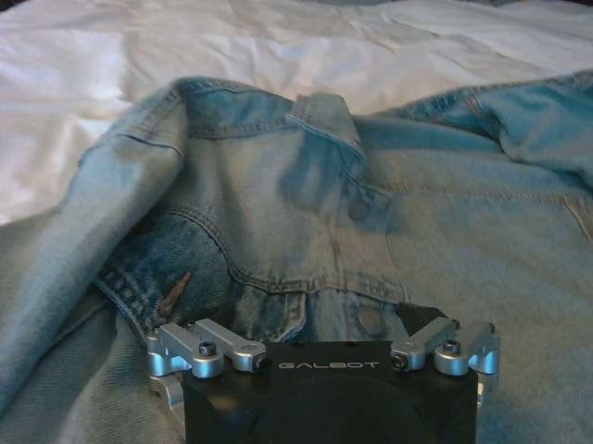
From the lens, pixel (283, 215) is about 27.1 cm away.
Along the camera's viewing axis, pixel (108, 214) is 18.4 cm out.
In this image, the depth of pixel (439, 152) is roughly 40.6 cm.
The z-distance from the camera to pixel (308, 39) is 66.8 cm.
